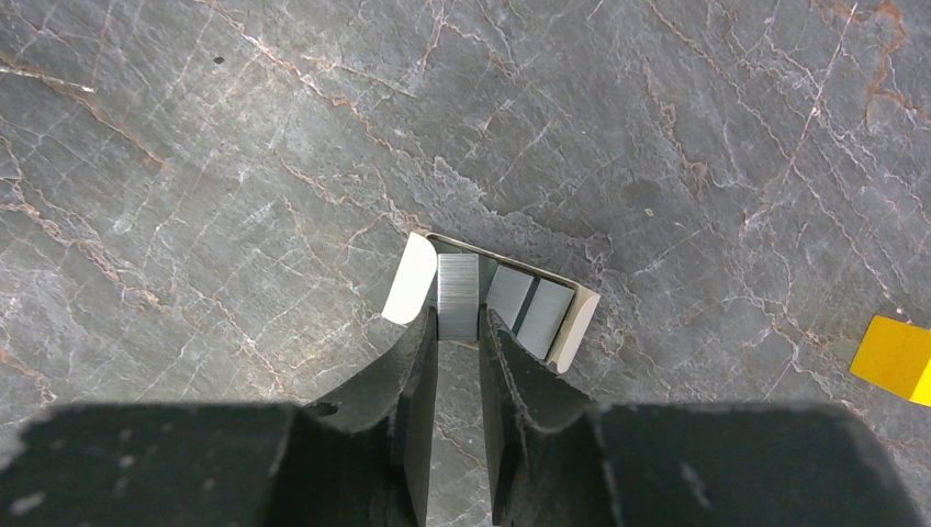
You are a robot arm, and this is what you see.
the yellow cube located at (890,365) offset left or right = Right by 6.3 inches
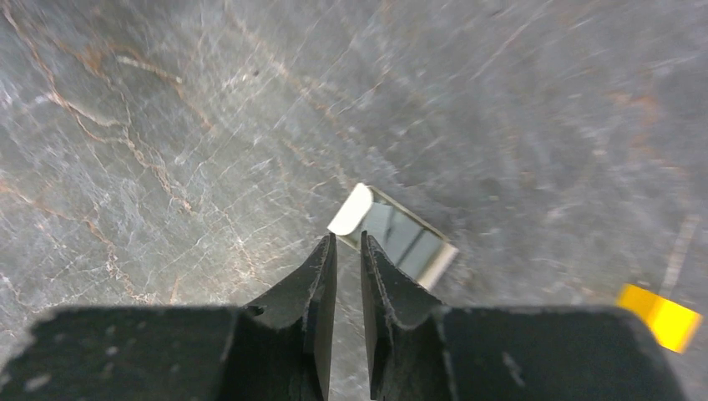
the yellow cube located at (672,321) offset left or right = Right by 7.1 inches
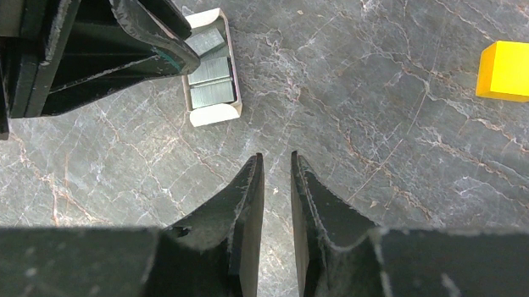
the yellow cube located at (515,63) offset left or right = Right by 4.5 inches
